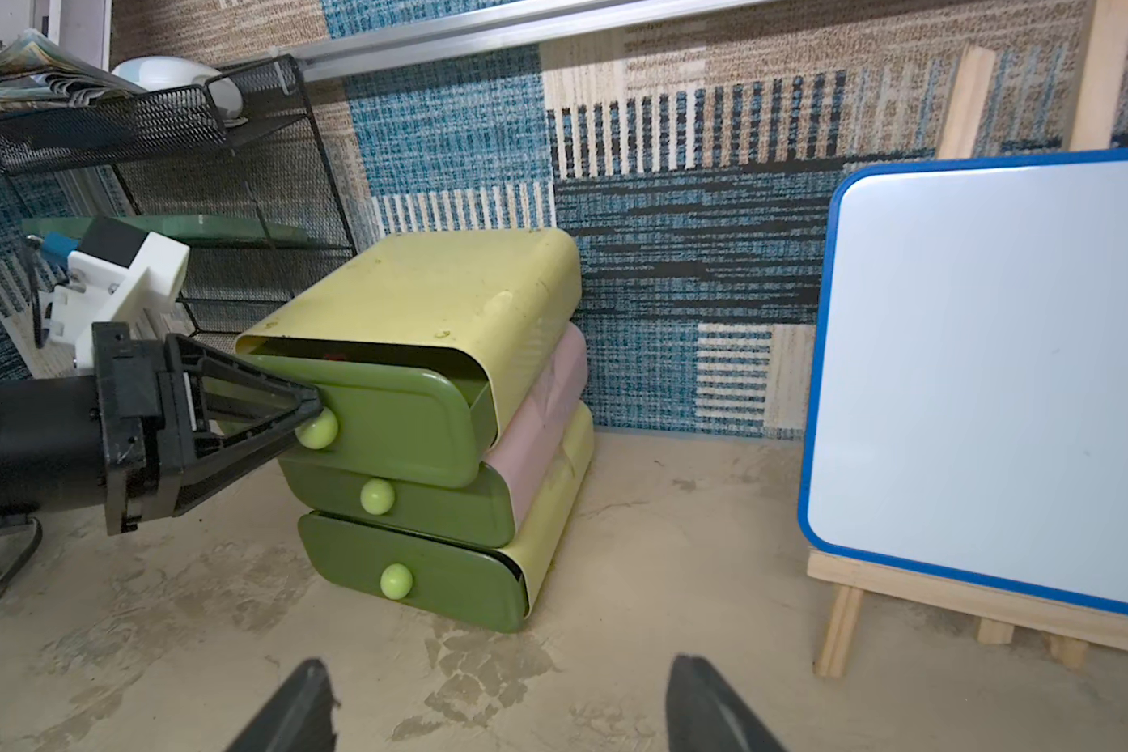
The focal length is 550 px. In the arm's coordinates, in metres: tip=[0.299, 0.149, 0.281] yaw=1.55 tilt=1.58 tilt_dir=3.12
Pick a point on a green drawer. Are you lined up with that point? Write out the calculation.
Green drawer: pixel (465, 516)
Going straight down, the gripper lands: below the picture
Offset right in the picture ~ -0.050 m
Offset up in the picture ~ 0.235 m
Picture right, in the arm's axes = (cos(yaw), sin(yaw)) = (cos(1.55), sin(1.55)) = (0.021, 1.000)
Picture up, in the arm's axes = (-sin(yaw), cos(yaw)) = (-1.000, 0.021)
Move = offset right * picture right + offset up * picture up = -0.050 * (0.021, 1.000) + 0.235 * (-1.000, 0.021) = (-0.236, -0.045) m
Goal = tip + move = (0.299, 0.149) + (-0.236, -0.045) = (0.063, 0.104) m
Length of the move = sqrt((-0.236)**2 + (-0.045)**2) = 0.240 m
Lined up (within 0.02 m)? 0.240 >= 0.02, so no
